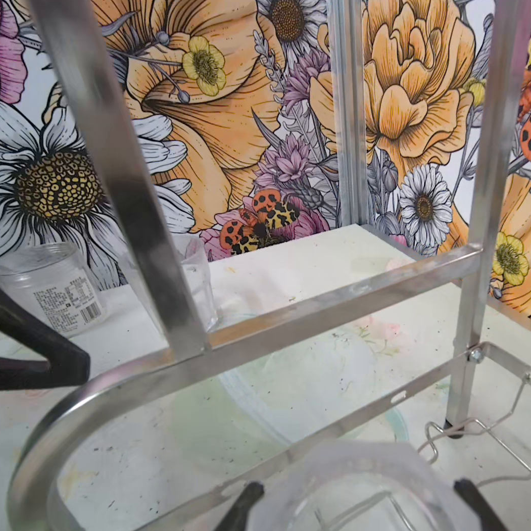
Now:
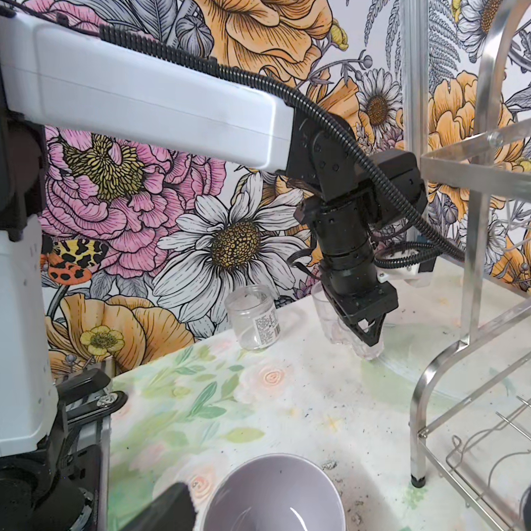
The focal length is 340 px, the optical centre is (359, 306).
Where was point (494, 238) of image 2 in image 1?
[438, 209]
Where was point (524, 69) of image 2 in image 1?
out of view
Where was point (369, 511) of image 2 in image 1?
out of view
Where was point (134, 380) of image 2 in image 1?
out of view
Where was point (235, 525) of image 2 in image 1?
out of view
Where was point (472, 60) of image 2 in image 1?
out of view
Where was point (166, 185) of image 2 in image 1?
out of view
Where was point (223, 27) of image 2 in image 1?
out of view
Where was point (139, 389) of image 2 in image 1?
out of view
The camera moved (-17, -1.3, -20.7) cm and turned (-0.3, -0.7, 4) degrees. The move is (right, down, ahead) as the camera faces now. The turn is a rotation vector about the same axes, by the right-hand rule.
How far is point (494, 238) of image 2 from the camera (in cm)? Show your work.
In image 1: (438, 209)
Lens distortion: small, but non-square pixels can throw off triangulation
Depth: about 72.0 cm
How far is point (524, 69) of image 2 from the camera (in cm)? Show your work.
In image 1: out of view, so can't triangulate
Depth: about 55.2 cm
